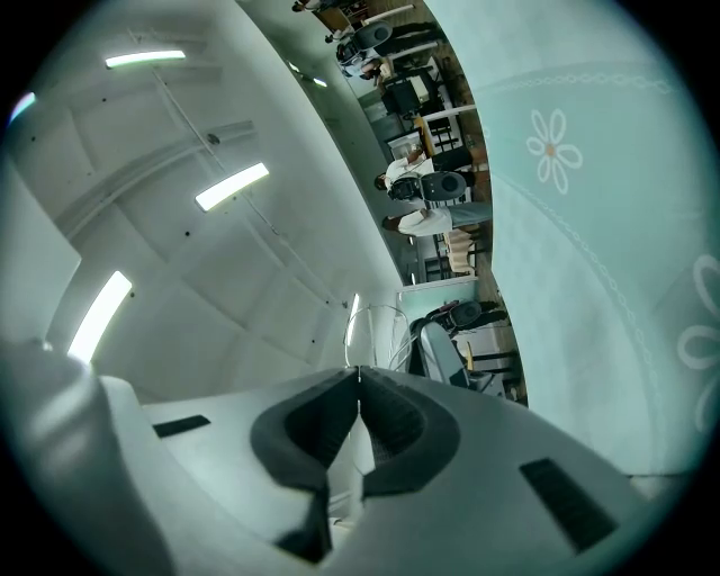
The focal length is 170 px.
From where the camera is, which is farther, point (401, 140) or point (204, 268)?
point (204, 268)

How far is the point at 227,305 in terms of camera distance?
2112 millimetres

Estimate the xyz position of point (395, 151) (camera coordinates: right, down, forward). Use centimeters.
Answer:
(47.5, -177.3, 187.9)

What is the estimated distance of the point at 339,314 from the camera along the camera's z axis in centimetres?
426.6

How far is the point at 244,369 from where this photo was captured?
2150 mm

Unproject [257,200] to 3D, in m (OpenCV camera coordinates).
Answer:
(-1.819, -1.517, 2.590)

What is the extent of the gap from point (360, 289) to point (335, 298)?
92.1cm

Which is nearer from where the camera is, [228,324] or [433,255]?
[228,324]

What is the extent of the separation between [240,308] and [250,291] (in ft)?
1.054

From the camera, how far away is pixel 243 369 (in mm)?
2130

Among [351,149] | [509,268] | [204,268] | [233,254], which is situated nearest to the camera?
[509,268]

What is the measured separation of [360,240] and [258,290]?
8.003 ft

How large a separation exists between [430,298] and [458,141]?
11.473 feet

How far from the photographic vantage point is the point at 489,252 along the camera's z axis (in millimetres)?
2456

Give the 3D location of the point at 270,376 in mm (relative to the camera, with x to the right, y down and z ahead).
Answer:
(-1496, 1527, 2494)

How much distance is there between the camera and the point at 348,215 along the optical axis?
3477mm

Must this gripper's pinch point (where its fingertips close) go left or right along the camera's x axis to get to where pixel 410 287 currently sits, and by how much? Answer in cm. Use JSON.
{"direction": "right", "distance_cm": 140.1}

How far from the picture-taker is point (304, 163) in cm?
275.5

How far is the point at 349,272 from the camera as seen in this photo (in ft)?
15.505

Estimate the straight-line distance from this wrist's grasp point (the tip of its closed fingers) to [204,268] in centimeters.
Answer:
275.7

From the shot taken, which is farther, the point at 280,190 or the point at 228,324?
the point at 280,190

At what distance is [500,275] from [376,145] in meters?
7.137

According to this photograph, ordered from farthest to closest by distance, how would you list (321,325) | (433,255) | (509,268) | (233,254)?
1. (433,255)
2. (321,325)
3. (233,254)
4. (509,268)

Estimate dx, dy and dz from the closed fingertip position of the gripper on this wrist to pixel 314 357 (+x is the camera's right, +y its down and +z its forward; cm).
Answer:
(-95.3, 147.5, 333.0)

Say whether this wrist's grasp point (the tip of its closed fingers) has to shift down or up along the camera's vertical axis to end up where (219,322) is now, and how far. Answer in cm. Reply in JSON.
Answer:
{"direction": "down", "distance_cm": 45.7}

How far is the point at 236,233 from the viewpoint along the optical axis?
2.314 meters

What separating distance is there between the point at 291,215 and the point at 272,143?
1.498 m
